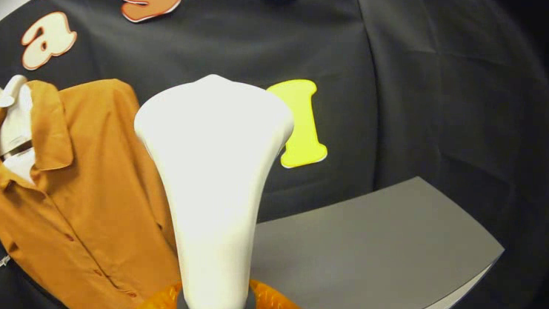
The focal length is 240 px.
Depth reading at point (x=330, y=124)? -> Approx. 82.3 centimetres
Tell me whether point (x=25, y=231) is closer to the camera than point (x=218, y=157). -> No
the depth at point (x=371, y=258)? -> Approx. 33.0 centimetres
